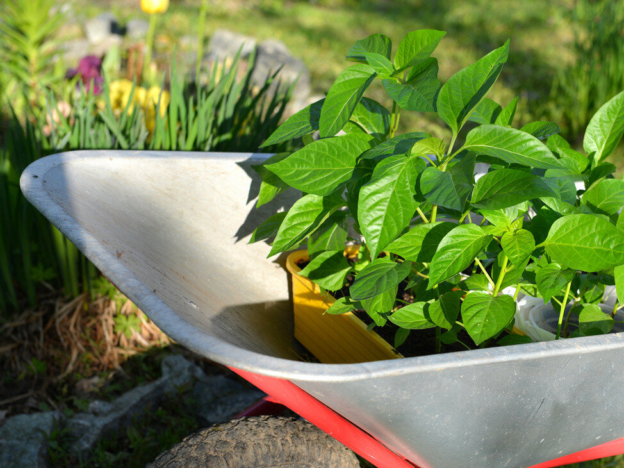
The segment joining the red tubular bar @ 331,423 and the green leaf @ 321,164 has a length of 1.0 ft.
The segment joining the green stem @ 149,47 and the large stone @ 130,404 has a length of 2.9 ft.
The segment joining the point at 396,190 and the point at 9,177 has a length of 3.0 ft.
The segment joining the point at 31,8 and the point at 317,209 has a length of 6.3 ft.
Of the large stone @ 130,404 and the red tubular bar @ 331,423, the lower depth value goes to the red tubular bar.
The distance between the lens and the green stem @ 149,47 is 6.3 ft.
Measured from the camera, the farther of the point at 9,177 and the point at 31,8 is the point at 31,8.
